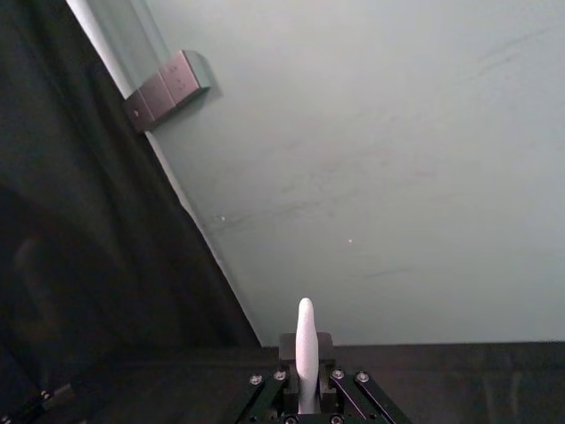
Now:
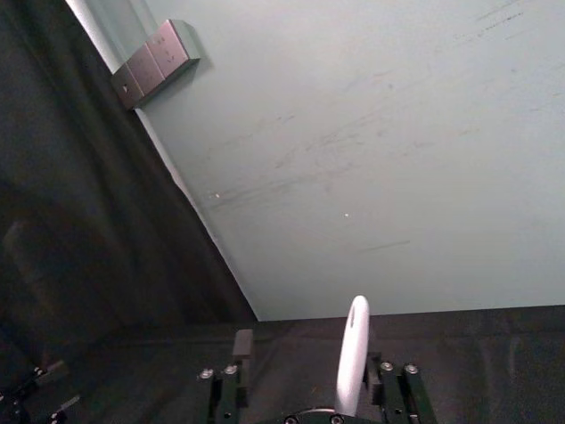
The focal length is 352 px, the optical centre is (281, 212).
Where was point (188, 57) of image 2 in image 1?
[199, 86]
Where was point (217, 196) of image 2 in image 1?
[223, 219]
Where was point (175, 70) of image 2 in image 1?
[185, 98]
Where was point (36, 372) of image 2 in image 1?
[43, 396]
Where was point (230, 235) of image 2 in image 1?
[234, 257]
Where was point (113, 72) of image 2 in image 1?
[126, 97]
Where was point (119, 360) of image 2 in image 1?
[122, 382]
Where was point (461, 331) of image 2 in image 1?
[464, 364]
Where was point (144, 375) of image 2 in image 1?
[148, 399]
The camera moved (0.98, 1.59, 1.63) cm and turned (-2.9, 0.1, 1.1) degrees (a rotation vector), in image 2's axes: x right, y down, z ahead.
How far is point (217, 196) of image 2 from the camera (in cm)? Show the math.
Same point in image 1: (223, 219)
Lens distortion: small
Without the rotation = (223, 219) rotated by (2.9, -0.1, -1.1) degrees = (222, 202)
Parallax in y = 202 - 196 = 6 px, too small to triangulate
Depth by eye ~ 94.6 cm
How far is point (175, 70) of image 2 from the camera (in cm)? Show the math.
Same point in image 1: (185, 98)
Lens distortion: small
Without the rotation = (185, 98) rotated by (2.9, -0.1, -1.1) degrees = (180, 80)
Parallax in y = 80 - 70 = 10 px
Pixels from centre = 80 - 212 = -132 px
Depth = (focal length * move down - pixels from centre * move ahead) / parallax = (352 * 1.59 - (-132) * 1.63) / 10 = (559.68 - (-215.16)) / 10 = 774.84 / 10 = 77.5 cm
